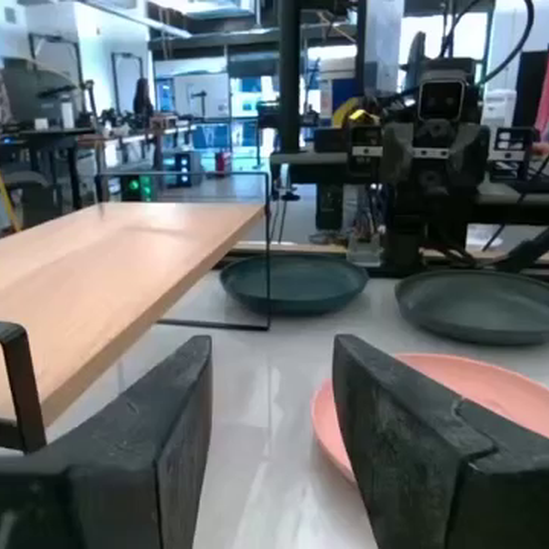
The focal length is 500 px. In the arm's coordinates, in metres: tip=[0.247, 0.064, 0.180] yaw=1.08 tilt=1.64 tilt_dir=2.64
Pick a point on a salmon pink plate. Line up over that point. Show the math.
Salmon pink plate: at (484, 382)
Spot straight below the gripper: (279, 531)
Error right in the picture: about 0.192 m
Error up in the picture: about 0.265 m
Picture right, in the arm's axes = (cos(yaw), sin(yaw)) = (cos(1.08), sin(1.08)) = (0.471, 0.882)
Picture up, in the arm's axes = (-sin(yaw), cos(yaw)) = (-0.882, 0.471)
Move = error right * picture right + error up * picture up = 0.192 * (0.471, 0.882) + 0.265 * (-0.882, 0.471) = (-0.143, 0.294) m
New position = tip + move = (0.247, 0.064) + (-0.143, 0.294) = (0.104, 0.358) m
Length of the move = sqrt((-0.143)^2 + 0.294^2) = 0.327 m
Already lined up (within 0.02 m)? 0.327 >= 0.02, so no
